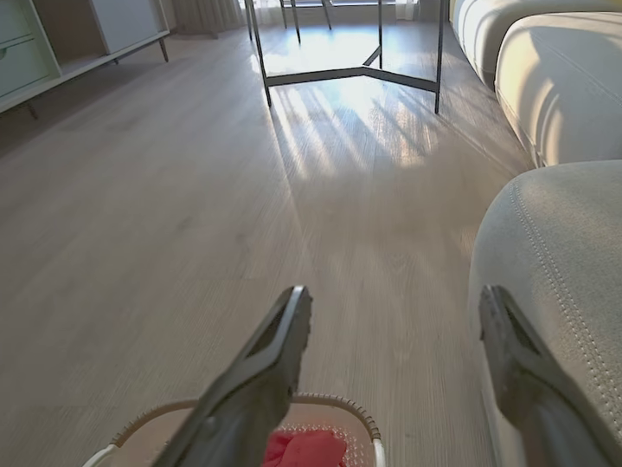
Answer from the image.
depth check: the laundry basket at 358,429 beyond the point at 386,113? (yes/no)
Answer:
No.
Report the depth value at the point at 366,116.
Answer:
168 cm.
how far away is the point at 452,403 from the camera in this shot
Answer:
61 cm.
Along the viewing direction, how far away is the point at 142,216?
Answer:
123 cm.
